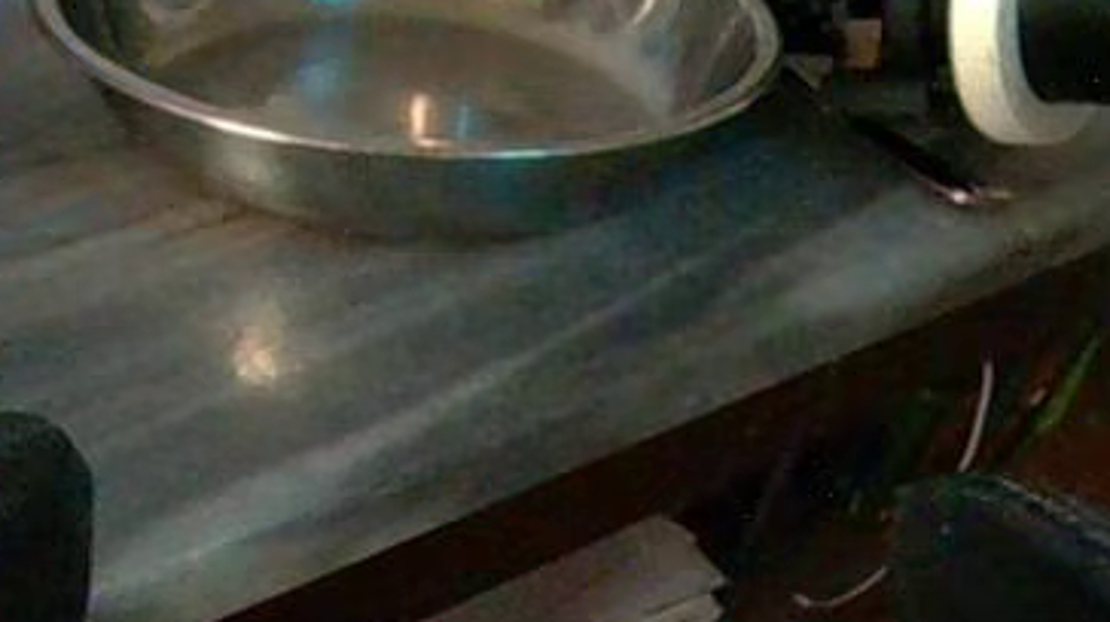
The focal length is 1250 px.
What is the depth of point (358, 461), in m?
0.193
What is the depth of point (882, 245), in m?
0.249
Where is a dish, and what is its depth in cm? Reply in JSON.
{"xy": [413, 44], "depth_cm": 30.6}
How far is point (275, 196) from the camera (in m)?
0.235
